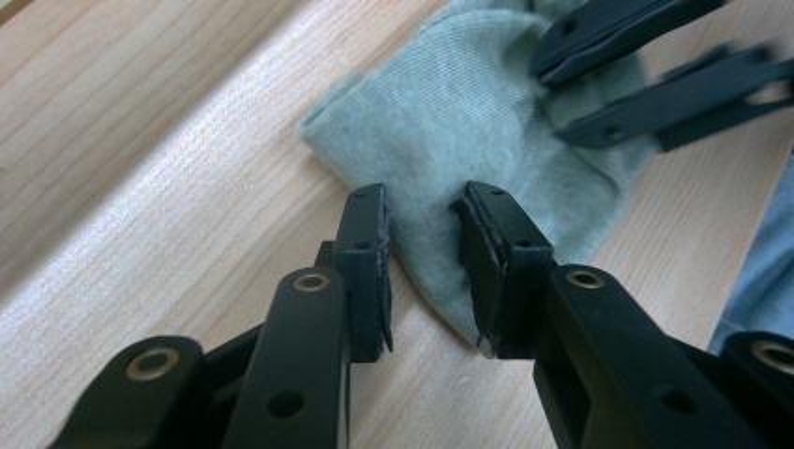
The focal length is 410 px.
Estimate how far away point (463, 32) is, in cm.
10.0
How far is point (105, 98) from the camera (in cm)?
9.7
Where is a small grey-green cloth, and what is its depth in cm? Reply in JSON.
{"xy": [437, 122], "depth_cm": 9.7}
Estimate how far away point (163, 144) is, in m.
0.099
